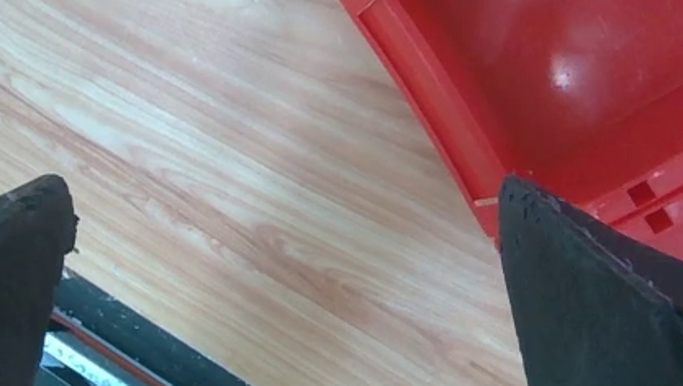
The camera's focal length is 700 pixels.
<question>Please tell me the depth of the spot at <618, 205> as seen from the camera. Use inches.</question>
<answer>Approximately 9.0 in</answer>
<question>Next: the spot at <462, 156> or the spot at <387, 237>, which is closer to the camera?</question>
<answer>The spot at <462, 156></answer>
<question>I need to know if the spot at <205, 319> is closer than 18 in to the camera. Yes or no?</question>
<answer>Yes</answer>
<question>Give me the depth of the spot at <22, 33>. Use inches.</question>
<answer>Approximately 13.4 in</answer>
